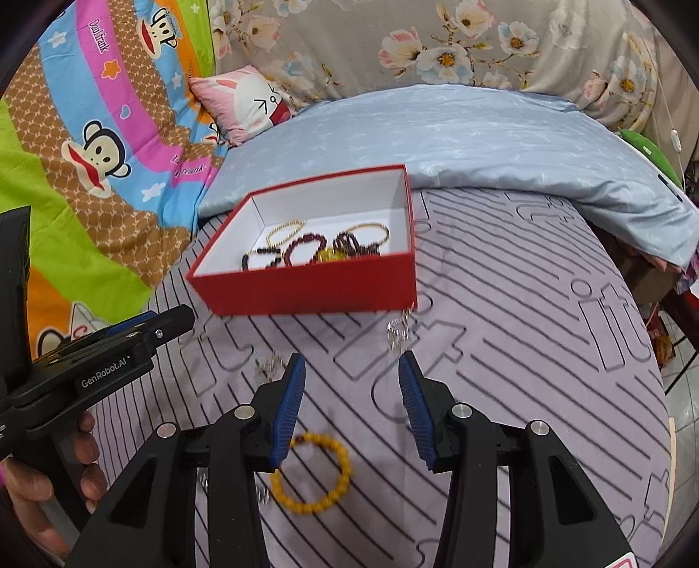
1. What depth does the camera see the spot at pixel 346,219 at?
~361 mm.
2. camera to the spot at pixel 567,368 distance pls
~159 mm.
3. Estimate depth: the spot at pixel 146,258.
~427 mm.
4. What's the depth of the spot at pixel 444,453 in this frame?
~63 mm.
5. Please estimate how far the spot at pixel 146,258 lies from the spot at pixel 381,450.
~537 mm.
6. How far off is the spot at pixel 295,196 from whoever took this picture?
~361 mm.
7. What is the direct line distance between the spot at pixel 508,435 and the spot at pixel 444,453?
~25 mm.
